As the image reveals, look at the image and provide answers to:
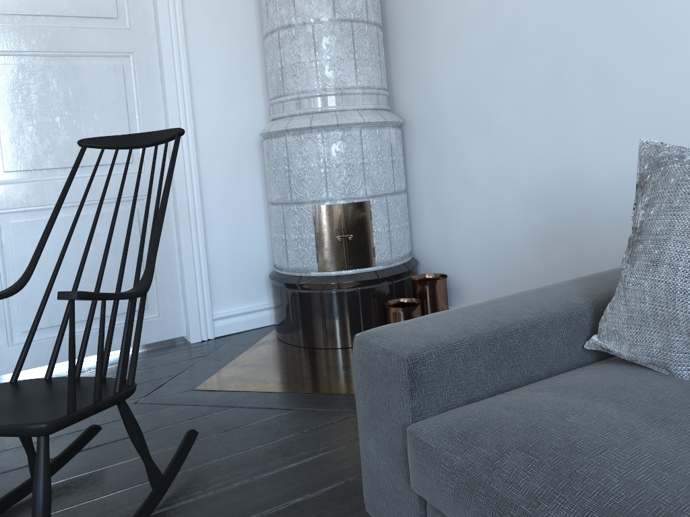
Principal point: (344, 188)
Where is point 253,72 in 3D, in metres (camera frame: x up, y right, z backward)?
(0.63, -0.50, -3.21)

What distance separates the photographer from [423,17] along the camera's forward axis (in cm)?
282

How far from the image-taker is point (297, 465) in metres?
1.69

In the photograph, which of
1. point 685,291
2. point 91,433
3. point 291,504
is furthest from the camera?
point 91,433

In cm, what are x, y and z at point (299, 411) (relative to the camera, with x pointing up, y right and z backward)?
(-78, -16, -207)

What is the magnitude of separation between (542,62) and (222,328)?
80.0 inches

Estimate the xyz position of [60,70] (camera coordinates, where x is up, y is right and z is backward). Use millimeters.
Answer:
(557, -1348, -2810)

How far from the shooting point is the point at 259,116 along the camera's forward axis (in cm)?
323

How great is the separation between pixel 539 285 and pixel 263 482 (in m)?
1.29

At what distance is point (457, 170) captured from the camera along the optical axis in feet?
8.89

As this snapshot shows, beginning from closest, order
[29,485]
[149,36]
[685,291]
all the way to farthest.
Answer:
[685,291] < [29,485] < [149,36]

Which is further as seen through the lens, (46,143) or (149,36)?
(149,36)

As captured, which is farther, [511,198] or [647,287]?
[511,198]

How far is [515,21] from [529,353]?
58.8 inches

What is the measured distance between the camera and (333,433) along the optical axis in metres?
1.88

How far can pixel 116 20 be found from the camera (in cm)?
294

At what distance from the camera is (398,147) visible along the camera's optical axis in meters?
2.91

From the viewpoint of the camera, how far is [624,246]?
199 centimetres

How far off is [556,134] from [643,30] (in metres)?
0.47

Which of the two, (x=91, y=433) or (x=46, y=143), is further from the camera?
(x=46, y=143)

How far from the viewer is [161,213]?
5.48 feet

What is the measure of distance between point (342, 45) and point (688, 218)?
1894 millimetres

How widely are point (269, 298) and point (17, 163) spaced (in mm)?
1412
